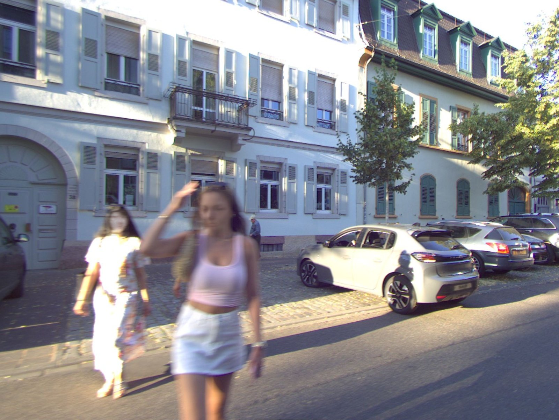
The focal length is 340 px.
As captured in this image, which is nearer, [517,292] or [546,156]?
[517,292]

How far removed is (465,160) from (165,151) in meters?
15.0

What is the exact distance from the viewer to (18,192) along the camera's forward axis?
31.8ft

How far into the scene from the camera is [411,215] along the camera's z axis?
17499 mm

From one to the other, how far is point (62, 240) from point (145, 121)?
165 inches

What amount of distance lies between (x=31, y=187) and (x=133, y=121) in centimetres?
331

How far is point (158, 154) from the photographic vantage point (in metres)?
11.3

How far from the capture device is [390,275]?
19.3 ft

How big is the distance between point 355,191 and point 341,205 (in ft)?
3.41

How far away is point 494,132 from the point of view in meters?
17.6

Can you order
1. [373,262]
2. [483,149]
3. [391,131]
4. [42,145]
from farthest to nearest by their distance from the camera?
[483,149] → [42,145] → [391,131] → [373,262]

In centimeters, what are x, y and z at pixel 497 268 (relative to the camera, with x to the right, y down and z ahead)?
(655, 168, 1015)

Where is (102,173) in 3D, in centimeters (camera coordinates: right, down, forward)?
(-545, -108, 1073)

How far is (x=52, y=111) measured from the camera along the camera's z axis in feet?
32.3

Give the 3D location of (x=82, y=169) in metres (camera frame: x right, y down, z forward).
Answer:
(-5.77, -1.14, 10.22)

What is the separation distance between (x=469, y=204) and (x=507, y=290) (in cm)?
1445

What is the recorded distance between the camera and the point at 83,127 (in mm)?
10241

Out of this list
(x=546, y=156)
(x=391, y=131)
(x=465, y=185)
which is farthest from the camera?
(x=465, y=185)

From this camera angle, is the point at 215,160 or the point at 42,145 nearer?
the point at 42,145

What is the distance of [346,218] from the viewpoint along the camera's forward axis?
15290mm

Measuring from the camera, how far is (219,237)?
75.7 inches

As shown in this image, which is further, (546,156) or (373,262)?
(546,156)

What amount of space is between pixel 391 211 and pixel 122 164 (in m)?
12.0
